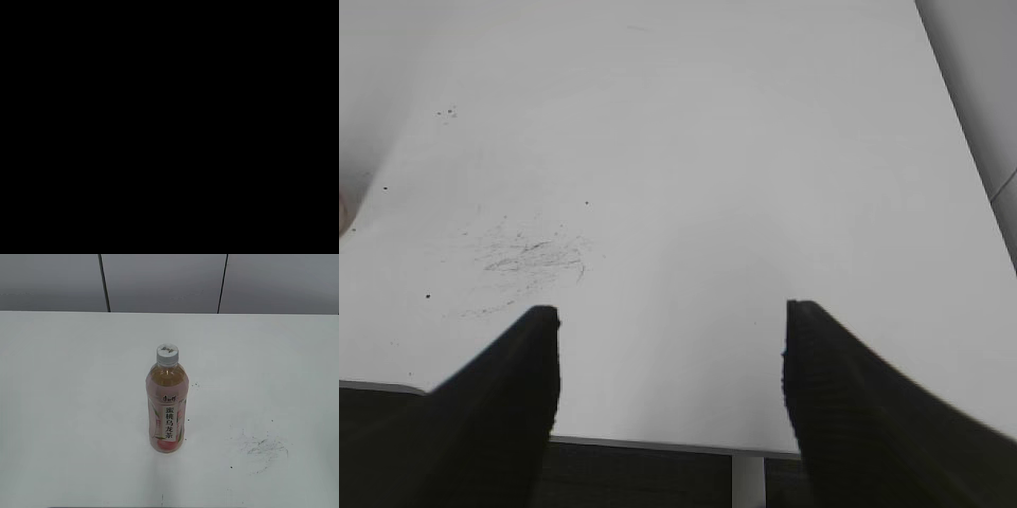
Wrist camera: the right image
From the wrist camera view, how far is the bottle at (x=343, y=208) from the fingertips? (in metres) It measures 0.39 metres.
